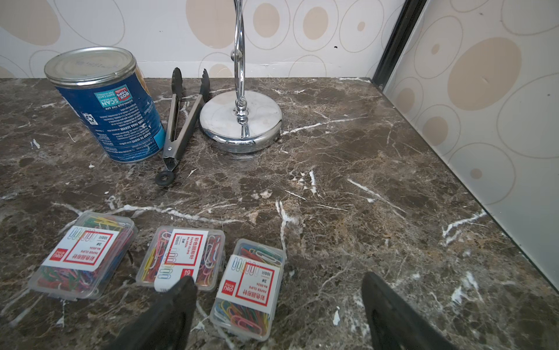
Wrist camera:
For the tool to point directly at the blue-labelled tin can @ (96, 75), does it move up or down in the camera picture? up
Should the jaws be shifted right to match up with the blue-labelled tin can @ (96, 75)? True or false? false
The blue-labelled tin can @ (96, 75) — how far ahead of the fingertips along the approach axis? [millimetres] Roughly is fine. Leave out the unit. 162
